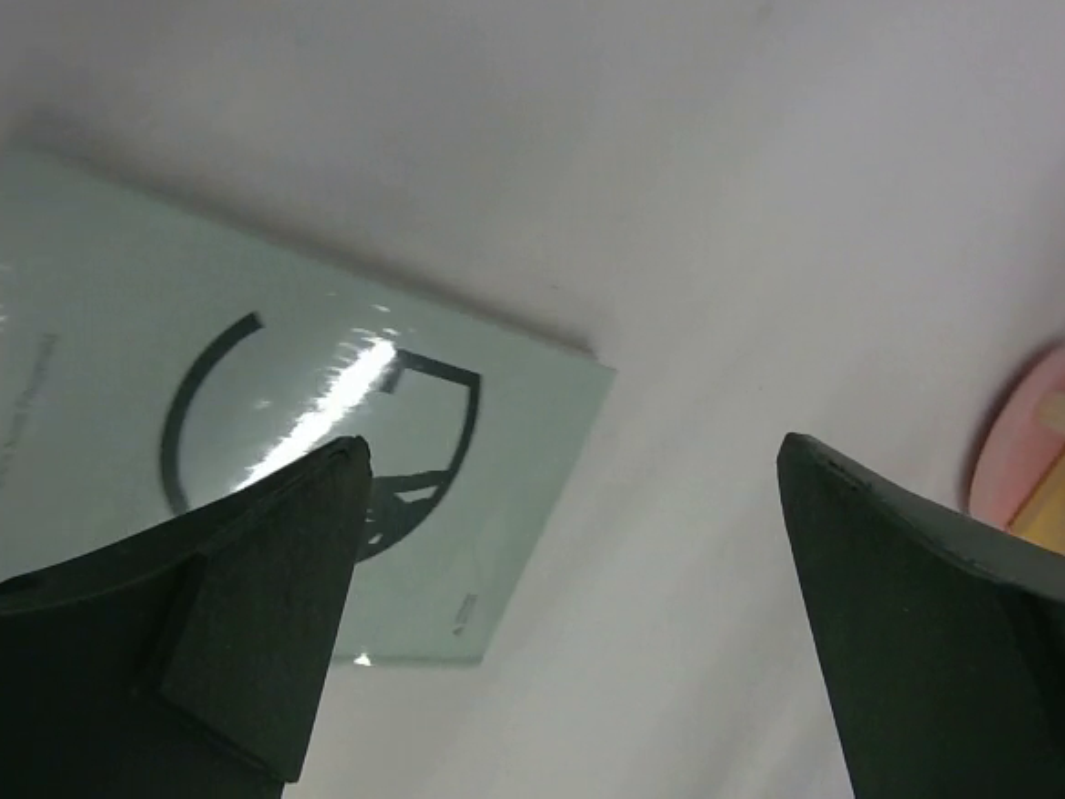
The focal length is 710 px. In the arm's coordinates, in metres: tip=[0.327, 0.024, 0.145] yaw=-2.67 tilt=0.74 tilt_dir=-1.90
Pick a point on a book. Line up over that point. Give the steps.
Book: pixel (166, 356)
Going straight down, the gripper lands at: (380, 308)
Gap right in the picture ≈ -0.068 m
Gap up in the picture ≈ -0.005 m
Picture right, in the arm's axes = (cos(yaw), sin(yaw)) = (cos(-2.67), sin(-2.67)) = (-0.891, -0.454)
Picture up, in the arm's axes = (-sin(yaw), cos(yaw)) = (0.454, -0.891)
Move = gap right × picture right + gap up × picture up = -0.068 × (-0.891, -0.454) + (-0.005) × (0.454, -0.891) = (0.058, 0.035) m
Goal = tip + move = (0.327, 0.024) + (0.058, 0.035) = (0.385, 0.059) m
Distance to move = √(0.058² + 0.035²) = 0.068 m
Lined up already (within 0.02 m)? 0.068 ≥ 0.02, so no
